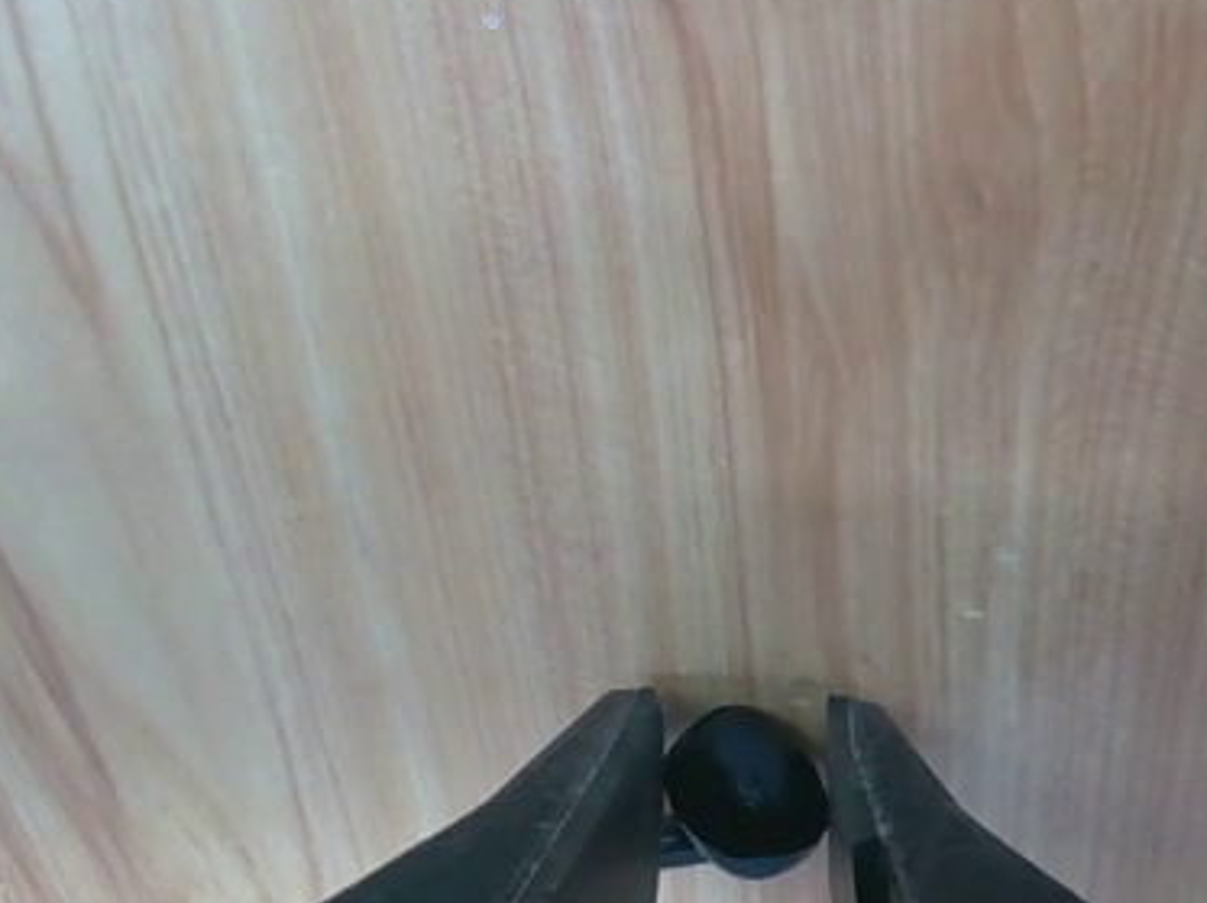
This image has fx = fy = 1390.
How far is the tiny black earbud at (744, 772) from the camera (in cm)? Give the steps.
Physical size ~ 1.9 cm
Endpoints: (744, 707), (744, 878)
Size in the image = 878 - 707 = 171 px
Depth = focal length * physical size / size in the image = 1390 * 1.9 / 171 = 15.4 cm
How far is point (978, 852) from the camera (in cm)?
9.7
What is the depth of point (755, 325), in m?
0.128
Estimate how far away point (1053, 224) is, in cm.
11.9
